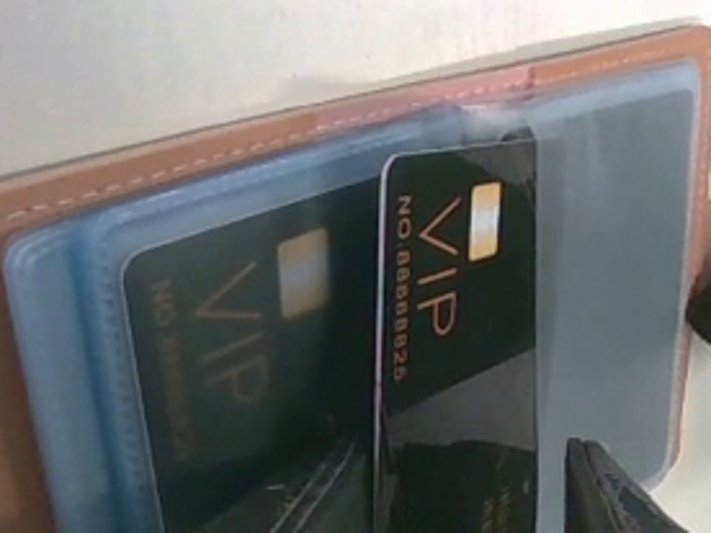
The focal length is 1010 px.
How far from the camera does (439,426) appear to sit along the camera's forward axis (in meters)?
0.15

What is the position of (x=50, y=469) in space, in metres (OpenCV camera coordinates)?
(-0.035, 0.024, 0.121)

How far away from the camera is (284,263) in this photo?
0.14 m

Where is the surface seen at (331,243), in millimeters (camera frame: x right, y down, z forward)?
(-3, -3, 140)

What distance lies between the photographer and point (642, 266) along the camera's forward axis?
195 mm

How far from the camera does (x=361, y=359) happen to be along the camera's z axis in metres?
0.15

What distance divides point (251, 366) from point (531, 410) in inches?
2.23

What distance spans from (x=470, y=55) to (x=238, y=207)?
5.2 centimetres

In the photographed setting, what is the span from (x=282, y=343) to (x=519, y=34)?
67 millimetres

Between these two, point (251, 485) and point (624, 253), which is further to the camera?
point (624, 253)

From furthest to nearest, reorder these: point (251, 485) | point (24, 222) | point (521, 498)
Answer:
point (521, 498) > point (251, 485) > point (24, 222)

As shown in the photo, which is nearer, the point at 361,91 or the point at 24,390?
the point at 24,390

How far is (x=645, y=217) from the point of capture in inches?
7.55

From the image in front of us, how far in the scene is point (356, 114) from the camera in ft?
0.48

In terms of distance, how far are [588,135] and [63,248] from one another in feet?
0.31

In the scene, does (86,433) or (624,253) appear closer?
(86,433)

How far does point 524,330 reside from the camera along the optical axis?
0.17 metres

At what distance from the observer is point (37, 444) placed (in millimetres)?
122

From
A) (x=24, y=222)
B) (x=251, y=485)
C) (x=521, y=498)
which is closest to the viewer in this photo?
(x=24, y=222)

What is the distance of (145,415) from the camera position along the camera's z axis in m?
0.13

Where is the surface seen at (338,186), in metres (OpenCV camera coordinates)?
(-0.002, -0.011, 0.139)

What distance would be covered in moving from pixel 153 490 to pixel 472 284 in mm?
55

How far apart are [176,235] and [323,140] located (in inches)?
1.08
